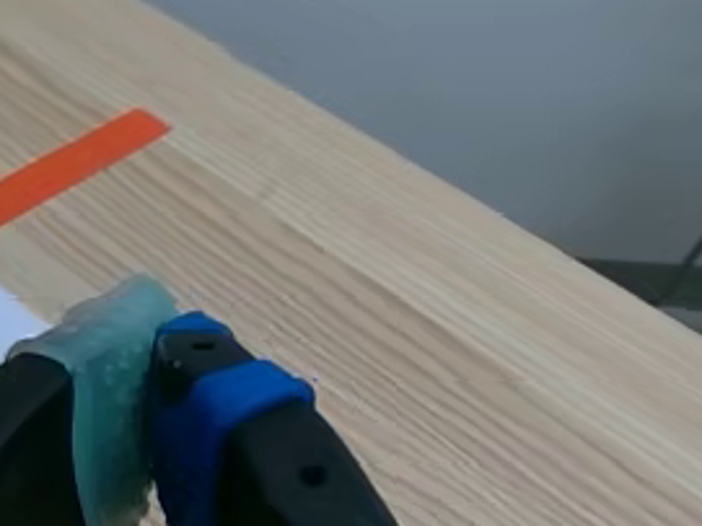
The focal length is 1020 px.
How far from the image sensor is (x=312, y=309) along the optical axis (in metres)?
0.366

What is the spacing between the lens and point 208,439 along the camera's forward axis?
10.1 centimetres

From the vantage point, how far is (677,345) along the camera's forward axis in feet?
1.299

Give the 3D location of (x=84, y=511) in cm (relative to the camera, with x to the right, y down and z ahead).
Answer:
(-3.0, 2.8, 10.9)

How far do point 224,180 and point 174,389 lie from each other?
1.017 feet

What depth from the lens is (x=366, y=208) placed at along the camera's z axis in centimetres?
42.0

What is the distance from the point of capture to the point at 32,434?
9.6 centimetres

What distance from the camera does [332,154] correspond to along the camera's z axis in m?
0.445

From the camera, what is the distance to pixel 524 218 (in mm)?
1351

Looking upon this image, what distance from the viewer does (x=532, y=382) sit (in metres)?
0.363

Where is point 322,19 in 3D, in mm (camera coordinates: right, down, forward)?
(-33, -264, 1130)

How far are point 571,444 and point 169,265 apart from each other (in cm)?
15.4

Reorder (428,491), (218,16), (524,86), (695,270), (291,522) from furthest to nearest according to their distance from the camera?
(695,270) > (524,86) > (218,16) > (428,491) > (291,522)

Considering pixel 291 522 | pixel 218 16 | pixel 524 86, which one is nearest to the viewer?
pixel 291 522

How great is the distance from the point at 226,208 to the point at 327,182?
0.050 m

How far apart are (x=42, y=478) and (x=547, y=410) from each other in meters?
0.274

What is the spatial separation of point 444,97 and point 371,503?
1154mm

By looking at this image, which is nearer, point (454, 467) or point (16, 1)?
point (454, 467)

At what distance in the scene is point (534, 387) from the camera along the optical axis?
0.361m

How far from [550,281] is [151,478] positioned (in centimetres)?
30.5

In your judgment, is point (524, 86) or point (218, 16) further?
point (524, 86)

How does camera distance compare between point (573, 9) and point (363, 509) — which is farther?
point (573, 9)

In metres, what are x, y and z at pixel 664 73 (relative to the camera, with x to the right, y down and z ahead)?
(0.353, -0.213, 1.208)
